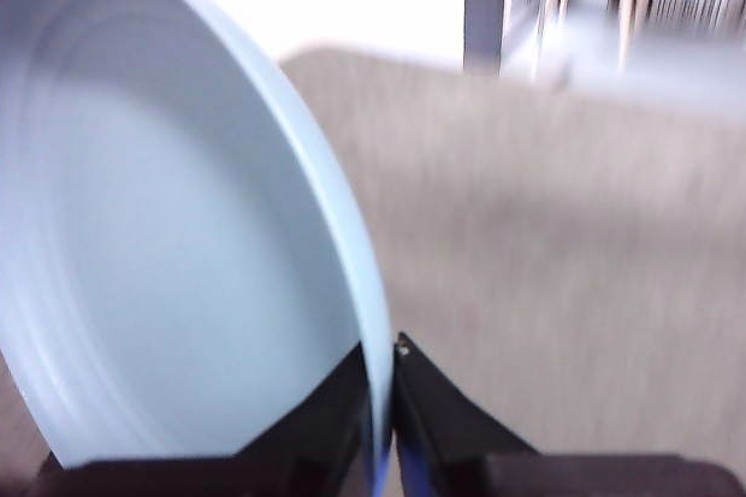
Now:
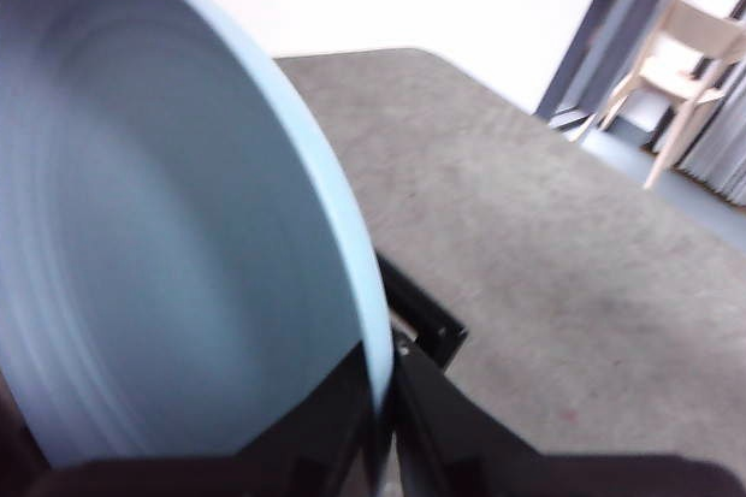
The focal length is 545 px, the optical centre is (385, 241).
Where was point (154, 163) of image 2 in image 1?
out of view
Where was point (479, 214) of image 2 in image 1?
[378, 167]
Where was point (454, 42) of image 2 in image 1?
[340, 17]
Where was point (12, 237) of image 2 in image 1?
out of view
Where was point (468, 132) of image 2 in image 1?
[361, 98]
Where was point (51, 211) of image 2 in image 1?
out of view
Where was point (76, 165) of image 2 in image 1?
out of view
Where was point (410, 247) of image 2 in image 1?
hidden
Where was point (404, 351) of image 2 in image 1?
on the gripper
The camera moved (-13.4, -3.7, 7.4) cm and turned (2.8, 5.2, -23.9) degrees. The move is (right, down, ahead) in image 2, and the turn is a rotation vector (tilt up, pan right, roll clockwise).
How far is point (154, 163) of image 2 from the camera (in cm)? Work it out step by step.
In image 1: out of view, so can't triangulate
Depth ≈ 16.2 cm
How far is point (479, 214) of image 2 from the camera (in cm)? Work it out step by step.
In image 1: (378, 167)
Lens distortion: small
Corrected for the turn = (378, 167) rotated by (-2.8, -5.2, 23.9) degrees = (355, 186)
Parallax in x = 355 - 479 = -124 px
Pixels from centre = 355 - 385 = -30 px
Depth = (focal length · move right - pixels from centre · move ahead) / parallax = (545 · (-13.4) - (-30) · 7.4) / (-124) = (-7303 - (-222)) / (-124) = -7081 / (-124) = 57.1 cm
